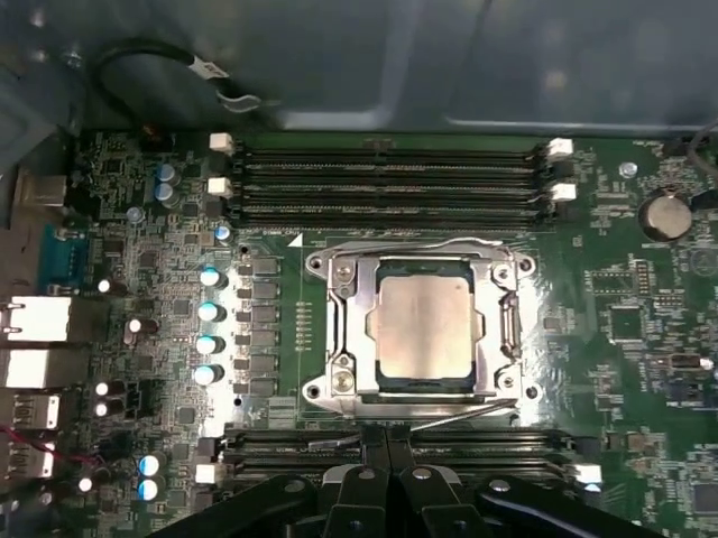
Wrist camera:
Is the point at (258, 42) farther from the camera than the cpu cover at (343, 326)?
no
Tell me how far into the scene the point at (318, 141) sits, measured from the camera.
Maybe 0.207 m.
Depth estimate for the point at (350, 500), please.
0.102 m, roughly.
